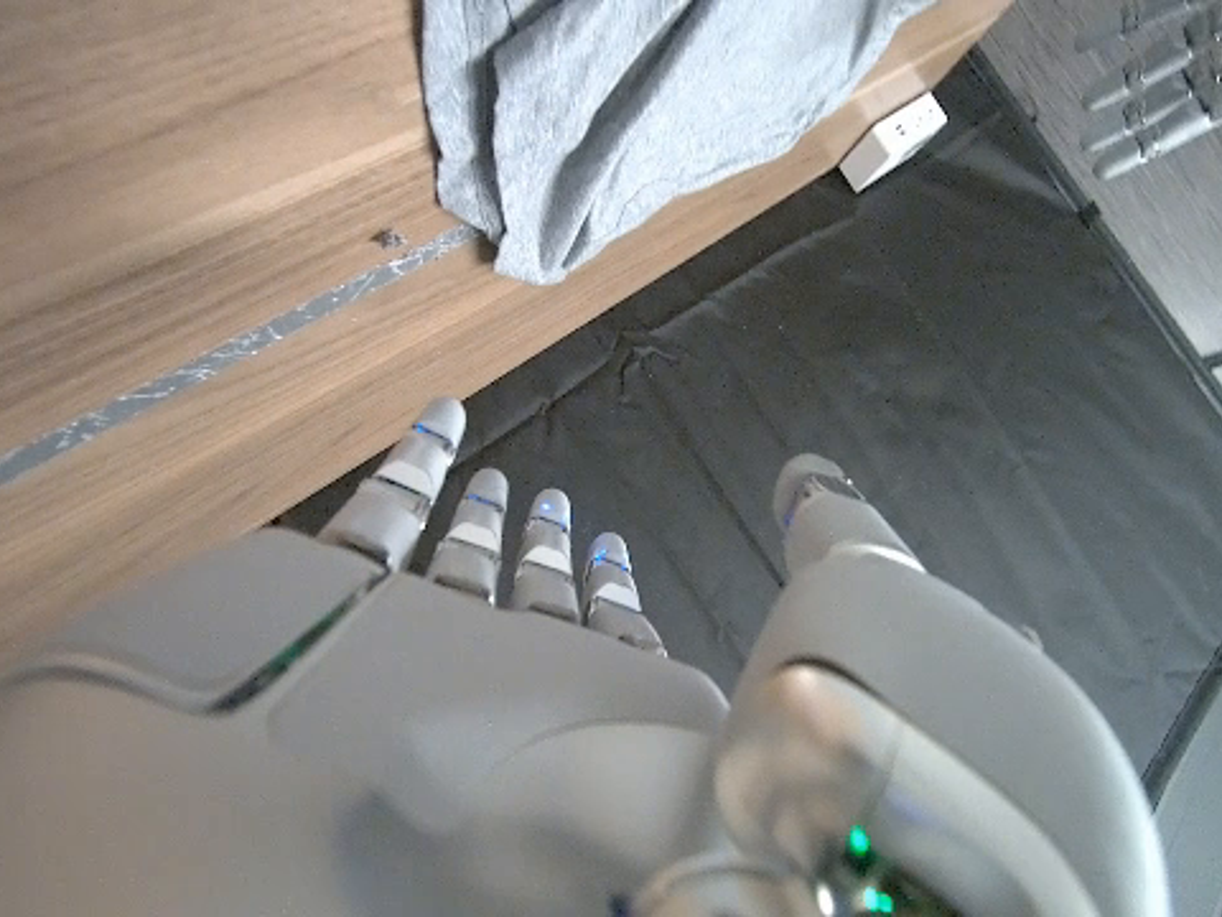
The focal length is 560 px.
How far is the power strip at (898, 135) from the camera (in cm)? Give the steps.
Real size ≈ 16.6 cm
Endpoints: (843, 173), (940, 108)
Size in pixels = sqrt((940 - 843)^2 + (173 - 108)^2) = 117 px
Depth = focal length * real size / size in pixels = 560 * 16.6 / 117 = 79.5 cm
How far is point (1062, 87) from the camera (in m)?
1.524
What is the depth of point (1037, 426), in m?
0.760
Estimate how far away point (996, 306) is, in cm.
79.6
